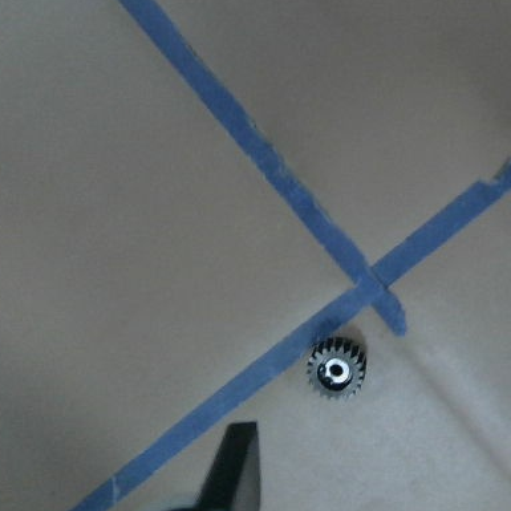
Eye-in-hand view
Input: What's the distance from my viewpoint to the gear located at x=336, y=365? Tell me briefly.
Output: The z-distance from the camera to the gear located at x=336, y=365 is 23.4 centimeters.
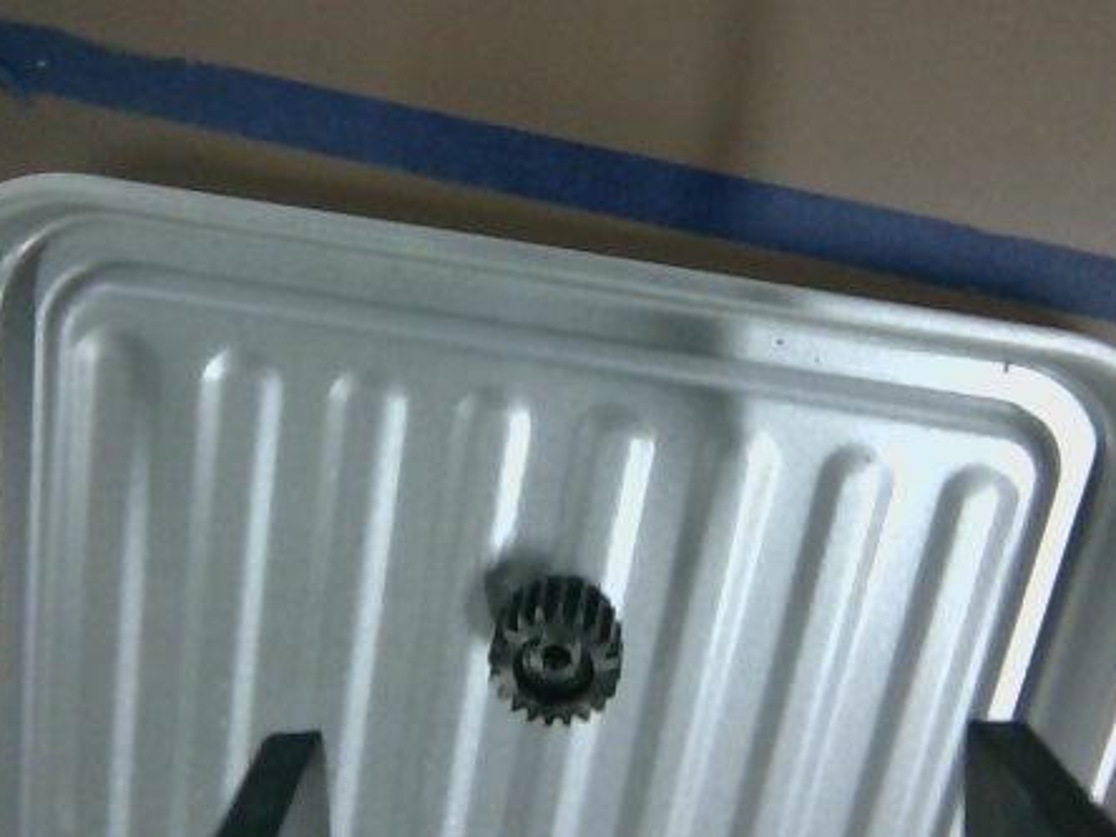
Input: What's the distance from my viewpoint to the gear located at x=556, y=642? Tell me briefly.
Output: The z-distance from the camera to the gear located at x=556, y=642 is 19.1 centimeters.
